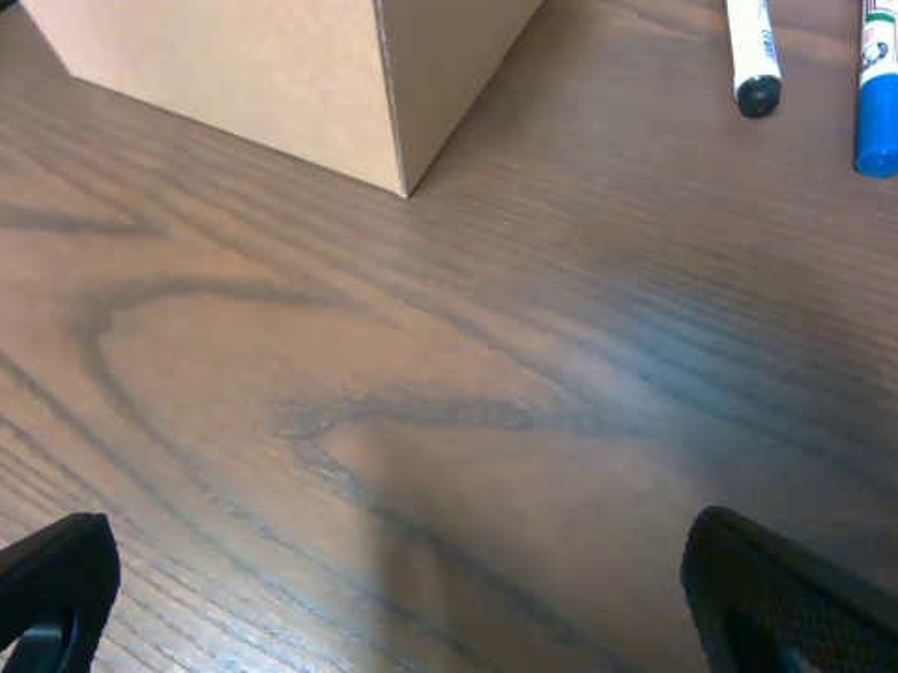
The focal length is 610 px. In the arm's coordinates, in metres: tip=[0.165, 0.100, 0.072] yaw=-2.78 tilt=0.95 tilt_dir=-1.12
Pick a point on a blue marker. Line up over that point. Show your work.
Blue marker: at (882, 105)
Spot straight below the gripper: (430, 609)
Offset right in the image ≈ 0.170 m
Offset up in the image ≈ 0.166 m
Image right, in the arm's axes = (cos(yaw), sin(yaw)) = (cos(-2.78), sin(-2.78)) = (-0.935, -0.354)
Image up, in the arm's axes = (-sin(yaw), cos(yaw)) = (0.354, -0.935)
Move = offset right · image right + offset up · image up = 0.170 · (-0.935, -0.354) + 0.166 · (0.354, -0.935) = (-0.100, -0.215) m
Target = tip + move = (0.165, 0.100) + (-0.100, -0.215) = (0.065, -0.115) m
Distance to move = √((-0.100)² + (-0.215)²) = 0.237 m
Lined up before the move (within 0.02 m)? 0.237 ≥ 0.02, so no
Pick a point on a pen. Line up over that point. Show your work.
Pen: at (754, 49)
Spot straight below the gripper: (430, 609)
Offset right in the image ≈ 0.133 m
Offset up in the image ≈ 0.198 m
Image right, in the arm's axes = (cos(yaw), sin(yaw)) = (cos(-2.78), sin(-2.78)) = (-0.935, -0.354)
Image up, in the arm's axes = (-sin(yaw), cos(yaw)) = (0.354, -0.935)
Move = offset right · image right + offset up · image up = 0.133 · (-0.935, -0.354) + 0.198 · (0.354, -0.935) = (-0.054, -0.232) m
Target = tip + move = (0.165, 0.100) + (-0.054, -0.232) = (0.111, -0.132) m
Distance to move = √((-0.054)² + (-0.232)²) = 0.238 m
Lined up before the move (within 0.02 m)? 0.238 ≥ 0.02, so no
